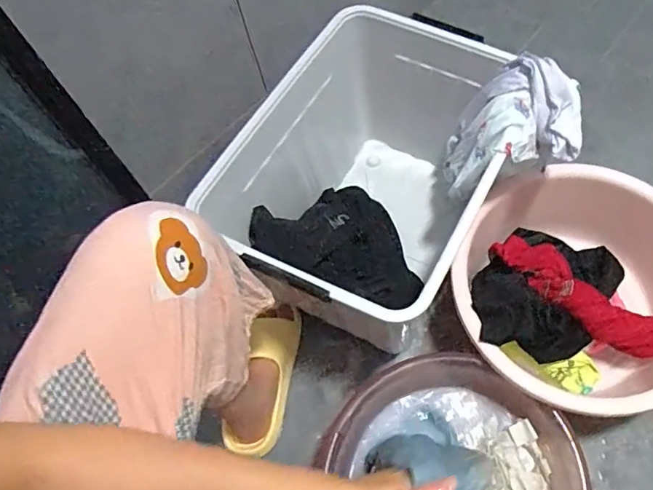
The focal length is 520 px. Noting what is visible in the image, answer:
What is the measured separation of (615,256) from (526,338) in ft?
0.77

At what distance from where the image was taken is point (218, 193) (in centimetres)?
69.6

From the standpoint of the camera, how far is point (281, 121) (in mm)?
764

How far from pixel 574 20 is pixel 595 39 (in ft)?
0.24

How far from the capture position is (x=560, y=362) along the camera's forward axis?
2.401 feet

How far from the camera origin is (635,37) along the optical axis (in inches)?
43.89

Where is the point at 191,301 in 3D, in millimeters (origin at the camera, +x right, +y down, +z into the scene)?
(-108, 48, 448)

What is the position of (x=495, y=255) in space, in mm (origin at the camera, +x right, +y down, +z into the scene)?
(288, 17, 844)

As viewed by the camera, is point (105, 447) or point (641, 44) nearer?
point (105, 447)

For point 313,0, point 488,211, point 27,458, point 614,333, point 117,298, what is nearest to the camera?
point 27,458

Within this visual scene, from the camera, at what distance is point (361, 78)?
35.24 inches

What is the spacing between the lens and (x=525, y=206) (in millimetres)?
841

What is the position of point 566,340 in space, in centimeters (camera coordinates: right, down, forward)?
(35.0, 13.9, 70.4)

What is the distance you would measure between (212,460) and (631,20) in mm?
1265

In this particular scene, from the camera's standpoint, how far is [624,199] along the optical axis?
76.2 centimetres

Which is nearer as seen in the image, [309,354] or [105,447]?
[105,447]

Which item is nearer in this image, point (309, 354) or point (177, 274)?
point (177, 274)

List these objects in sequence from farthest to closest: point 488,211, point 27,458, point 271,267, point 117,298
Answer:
point 488,211 → point 271,267 → point 117,298 → point 27,458

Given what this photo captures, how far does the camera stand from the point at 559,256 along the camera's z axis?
0.80m

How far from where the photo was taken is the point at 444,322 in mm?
840

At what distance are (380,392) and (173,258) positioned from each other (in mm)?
390

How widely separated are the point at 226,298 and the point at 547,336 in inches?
18.32

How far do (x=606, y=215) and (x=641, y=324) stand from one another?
19.0cm
